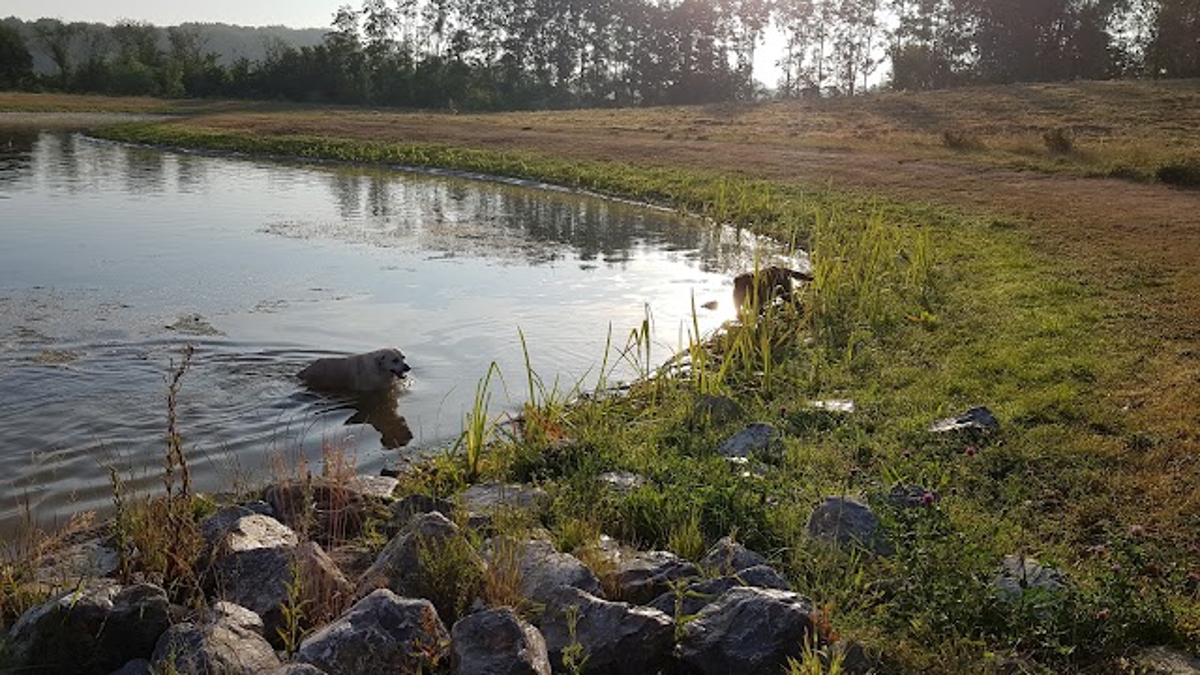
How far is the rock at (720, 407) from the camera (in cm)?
829.7
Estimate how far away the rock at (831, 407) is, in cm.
858.6
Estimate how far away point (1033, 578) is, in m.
5.133
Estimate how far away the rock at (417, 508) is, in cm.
613.3
